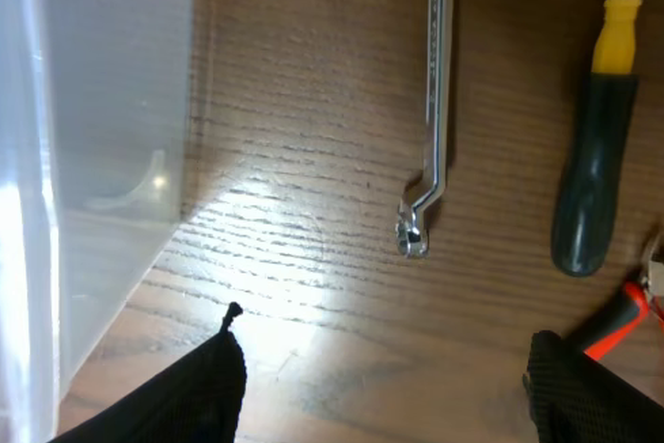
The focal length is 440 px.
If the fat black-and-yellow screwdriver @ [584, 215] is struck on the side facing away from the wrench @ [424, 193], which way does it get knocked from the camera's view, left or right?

left

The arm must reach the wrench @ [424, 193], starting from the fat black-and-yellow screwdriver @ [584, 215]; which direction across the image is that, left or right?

left

